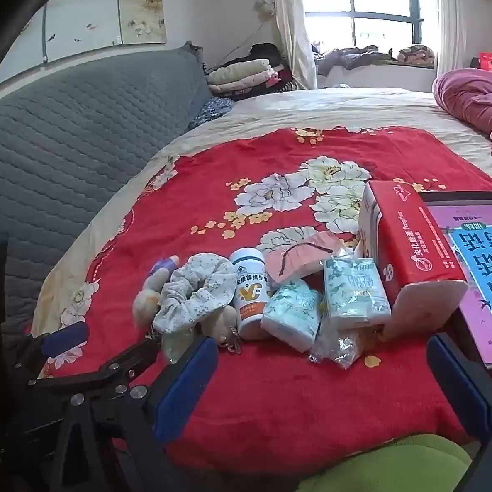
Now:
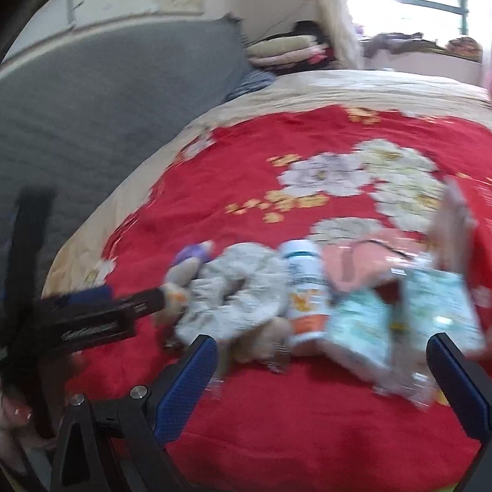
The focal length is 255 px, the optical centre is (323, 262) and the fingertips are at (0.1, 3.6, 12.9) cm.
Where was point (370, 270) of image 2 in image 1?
[301, 265]
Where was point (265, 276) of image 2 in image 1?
[219, 276]
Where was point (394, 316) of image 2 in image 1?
[321, 298]
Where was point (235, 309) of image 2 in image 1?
[195, 301]
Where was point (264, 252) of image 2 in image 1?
[218, 259]
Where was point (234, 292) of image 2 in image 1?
[195, 290]
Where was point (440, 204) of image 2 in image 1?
[362, 205]
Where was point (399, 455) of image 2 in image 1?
[335, 412]
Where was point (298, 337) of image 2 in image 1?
[245, 320]
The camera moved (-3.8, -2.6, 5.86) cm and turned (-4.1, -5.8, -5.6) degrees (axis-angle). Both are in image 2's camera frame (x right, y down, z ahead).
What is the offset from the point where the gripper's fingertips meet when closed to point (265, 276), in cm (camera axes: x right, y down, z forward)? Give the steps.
Match in image 1: (219, 276)
Lens distortion: small
With the camera's turn undone = (219, 276) rotated by (4.1, 5.8, 5.6) degrees = (248, 249)
Disparity in y = 249 - 276 = -27 px
Pixels from centre = 249 - 262 = -13 px
Depth = (focal length × move down - pixels from centre × move ahead) / disparity = (255 × (-2.6) - (-13) × 5.86) / (-27) = (-663 - (-76.18)) / (-27) = -586.82 / (-27) = 21.7 cm
Right of the camera ≈ -5.1 cm
Down from the camera ≈ 1.2 cm
Offset = (right, down, depth) - fingertips = (-5.1, 1.2, 21.7) - (0.1, 3.6, 12.9) = (-5.2, -2.4, 8.8) cm
Between the fingers? no
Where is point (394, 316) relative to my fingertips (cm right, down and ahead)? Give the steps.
Match in image 1: (321, 298)
Lens distortion: small
With the camera's turn undone = (321, 298) rotated by (4.1, 5.8, 5.6) degrees = (344, 281)
Disparity in x = 344 - 394 = -50 px
Pixels from centre = 344 - 323 = 21 px
Depth = (focal length × move right - pixels from centre × move ahead) / disparity = (255 × (-3.8) - 21 × 5.86) / (-50) = (-969 - 123.06) / (-50) = -1092.06 / (-50) = 21.8 cm
Right of the camera ≈ 6.3 cm
Down from the camera ≈ 4.8 cm
Offset = (right, down, depth) - fingertips = (6.3, 4.8, 21.8) - (0.1, 3.6, 12.9) = (6.2, 1.2, 8.9) cm
Between the fingers? no
